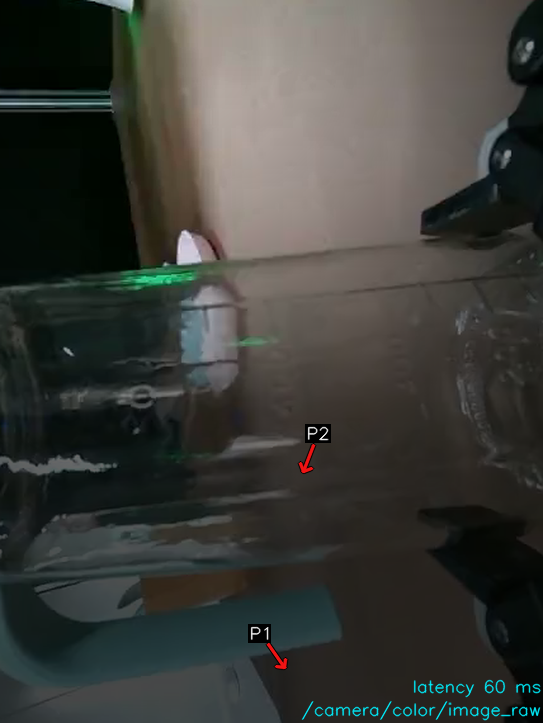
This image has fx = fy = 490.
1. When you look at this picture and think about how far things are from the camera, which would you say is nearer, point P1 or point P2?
Point P2
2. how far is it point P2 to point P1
19.7 inches
